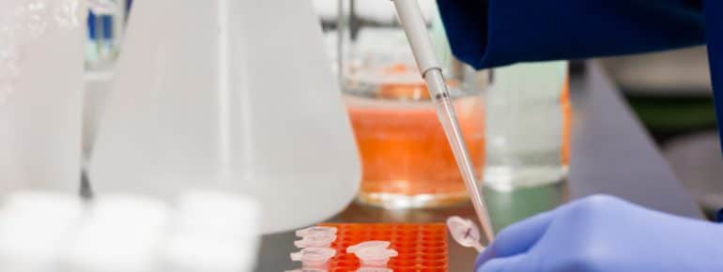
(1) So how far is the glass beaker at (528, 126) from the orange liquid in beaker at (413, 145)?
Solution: roughly 5.5 inches
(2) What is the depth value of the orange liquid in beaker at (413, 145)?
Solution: Maybe 45.5 inches.
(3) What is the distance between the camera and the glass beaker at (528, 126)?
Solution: It's about 49.6 inches away.
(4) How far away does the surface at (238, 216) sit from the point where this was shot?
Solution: Around 38.8 inches.
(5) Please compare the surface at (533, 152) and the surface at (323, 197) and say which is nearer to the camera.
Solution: That's the surface at (323, 197).
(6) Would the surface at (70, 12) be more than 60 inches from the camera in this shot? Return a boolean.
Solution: False
